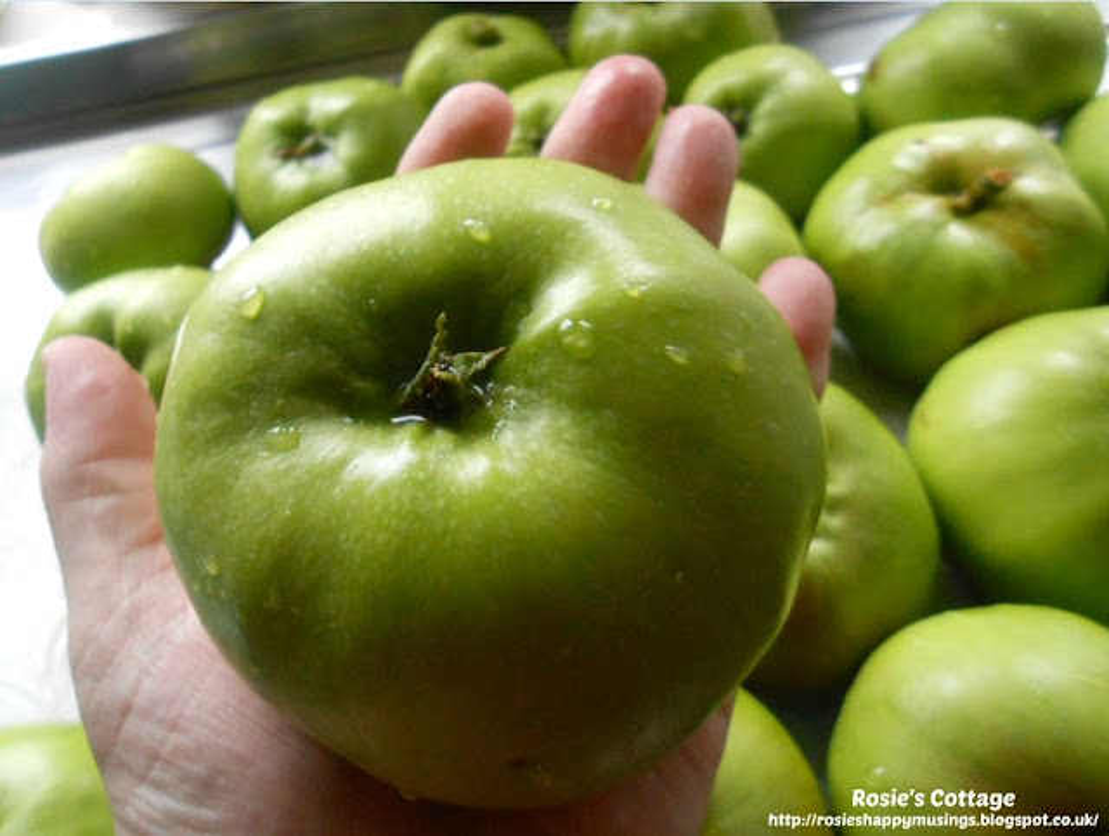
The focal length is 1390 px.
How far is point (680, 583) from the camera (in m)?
0.217
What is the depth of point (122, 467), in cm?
30.3
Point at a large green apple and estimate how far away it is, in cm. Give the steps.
Position in the image: (489, 476)
Endpoints: (172, 372), (796, 574)
Span in the image = √((796 - 172)² + (574 - 372)²) = 656 px
Real span ≈ 10.5 cm
Distance from the camera = focal length × real span / span in the image = 1390 × 10.5 / 656 = 22.2 cm
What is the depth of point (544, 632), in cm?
21.2
